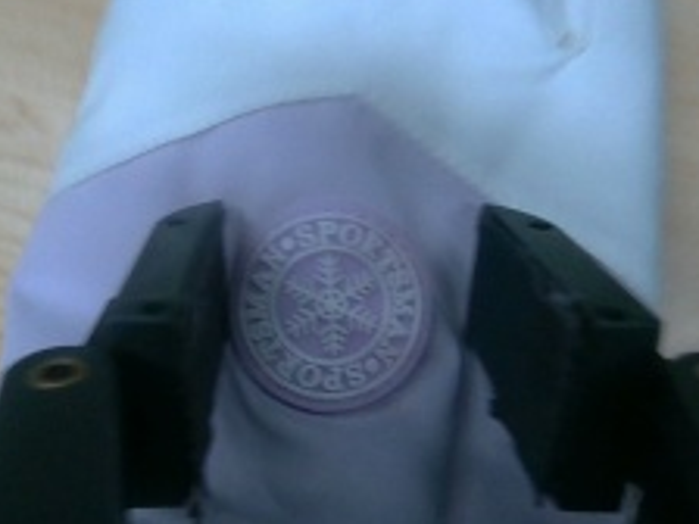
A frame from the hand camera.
With y measured upward from the image's bottom edge, which of the round embossed badge or the glove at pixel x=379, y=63 comes first when sorting by y ascending?
the round embossed badge
After applying np.flipud to the image, which would appear lower, the round embossed badge or the glove?
the glove
